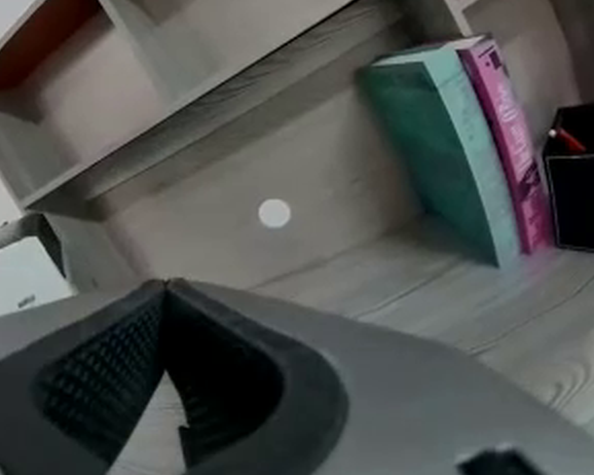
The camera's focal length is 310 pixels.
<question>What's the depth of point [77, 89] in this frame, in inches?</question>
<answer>approx. 14.8 inches</answer>
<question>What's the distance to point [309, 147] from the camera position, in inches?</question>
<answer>approx. 18.1 inches</answer>
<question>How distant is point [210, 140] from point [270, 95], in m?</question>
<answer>approx. 0.113 metres</answer>
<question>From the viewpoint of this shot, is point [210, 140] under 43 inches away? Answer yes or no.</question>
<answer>yes</answer>
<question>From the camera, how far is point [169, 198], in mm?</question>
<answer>approx. 488 millimetres</answer>
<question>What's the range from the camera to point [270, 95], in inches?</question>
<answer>approx. 16.1 inches</answer>
